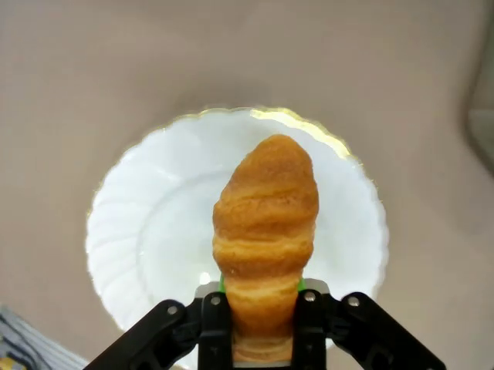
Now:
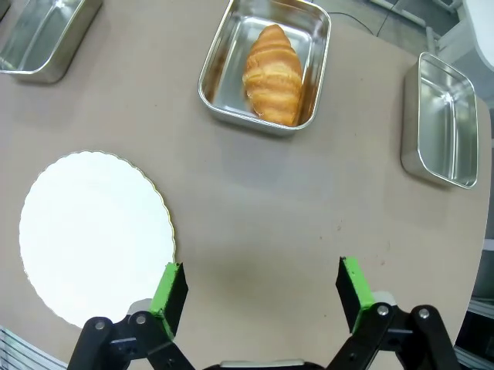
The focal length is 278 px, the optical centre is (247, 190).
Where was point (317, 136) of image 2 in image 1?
out of view
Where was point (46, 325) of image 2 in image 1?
hidden
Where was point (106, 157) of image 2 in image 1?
[315, 144]
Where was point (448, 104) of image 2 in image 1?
out of view
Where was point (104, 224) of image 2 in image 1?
hidden
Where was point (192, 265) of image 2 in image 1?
hidden
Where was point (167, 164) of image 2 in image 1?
[395, 178]
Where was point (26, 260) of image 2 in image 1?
[100, 278]
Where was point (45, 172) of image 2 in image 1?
[165, 133]
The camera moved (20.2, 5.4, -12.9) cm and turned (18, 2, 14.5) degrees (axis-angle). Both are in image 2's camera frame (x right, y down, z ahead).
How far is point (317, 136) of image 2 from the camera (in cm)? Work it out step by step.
In image 1: out of view, so can't triangulate
Estimated depth ≈ 33.7 cm
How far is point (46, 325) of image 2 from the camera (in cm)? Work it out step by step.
In image 1: hidden, so can't triangulate
Estimated depth ≈ 28.6 cm
